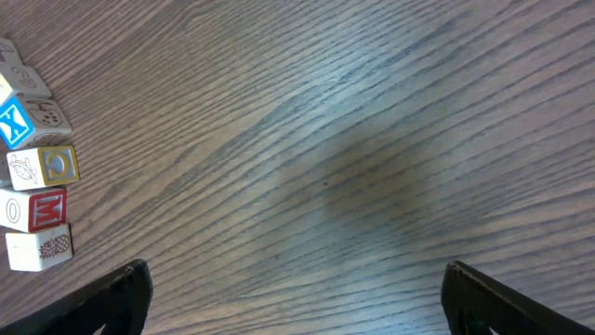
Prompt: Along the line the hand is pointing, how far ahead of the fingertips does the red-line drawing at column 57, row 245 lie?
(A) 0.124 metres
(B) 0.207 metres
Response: A

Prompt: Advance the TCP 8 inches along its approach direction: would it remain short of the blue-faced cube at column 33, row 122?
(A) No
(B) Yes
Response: A

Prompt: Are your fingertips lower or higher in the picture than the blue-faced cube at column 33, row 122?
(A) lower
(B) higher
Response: A

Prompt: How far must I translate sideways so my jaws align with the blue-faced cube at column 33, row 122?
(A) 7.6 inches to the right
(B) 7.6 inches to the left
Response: B

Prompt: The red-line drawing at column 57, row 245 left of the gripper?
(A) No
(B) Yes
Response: B

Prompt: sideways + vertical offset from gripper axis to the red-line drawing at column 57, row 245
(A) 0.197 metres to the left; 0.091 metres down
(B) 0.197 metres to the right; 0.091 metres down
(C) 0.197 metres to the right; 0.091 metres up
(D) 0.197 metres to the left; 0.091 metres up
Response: A

